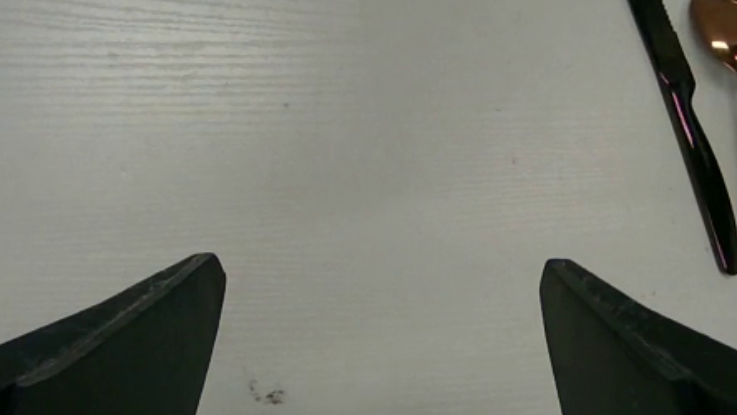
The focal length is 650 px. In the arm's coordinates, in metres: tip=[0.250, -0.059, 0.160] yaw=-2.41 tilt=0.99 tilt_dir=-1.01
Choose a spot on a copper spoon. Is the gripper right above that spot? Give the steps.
Copper spoon: pixel (734, 35)
Spot straight below the gripper: (308, 261)
Offset right in the picture ~ 0.217 m
Offset up in the picture ~ 0.117 m
Picture right, in the arm's axes = (cos(yaw), sin(yaw)) = (cos(-2.41), sin(-2.41)) = (-0.744, -0.668)
Picture up, in the arm's axes = (-sin(yaw), cos(yaw)) = (0.668, -0.744)
Move = offset right * picture right + offset up * picture up = 0.217 * (-0.744, -0.668) + 0.117 * (0.668, -0.744) = (-0.083, -0.232) m
New position = tip + move = (0.250, -0.059) + (-0.083, -0.232) = (0.167, -0.291) m
Length of the move = sqrt((-0.083)**2 + (-0.232)**2) = 0.246 m
Lined up (within 0.02 m)? 0.246 >= 0.02, so no
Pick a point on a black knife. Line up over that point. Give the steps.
Black knife: pixel (671, 87)
Spot straight below the gripper: (308, 261)
Offset right in the picture ~ 0.186 m
Offset up in the picture ~ 0.090 m
Picture right, in the arm's axes = (cos(yaw), sin(yaw)) = (cos(-2.41), sin(-2.41)) = (-0.744, -0.668)
Picture up, in the arm's axes = (-sin(yaw), cos(yaw)) = (0.668, -0.744)
Move = offset right * picture right + offset up * picture up = 0.186 * (-0.744, -0.668) + 0.090 * (0.668, -0.744) = (-0.078, -0.191) m
New position = tip + move = (0.250, -0.059) + (-0.078, -0.191) = (0.172, -0.250) m
Length of the move = sqrt((-0.078)**2 + (-0.191)**2) = 0.206 m
Already lined up (within 0.02 m)? 0.206 >= 0.02, so no
